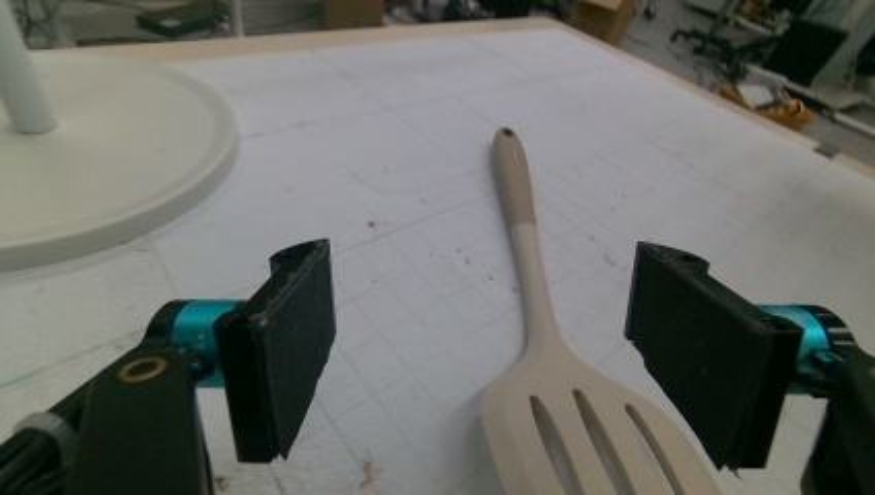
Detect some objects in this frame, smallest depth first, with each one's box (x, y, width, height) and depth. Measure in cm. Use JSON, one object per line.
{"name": "beige slotted spatula", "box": [483, 128, 235, 367], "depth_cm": 16.2}
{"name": "white round base", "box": [0, 52, 237, 218], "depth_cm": 26.0}

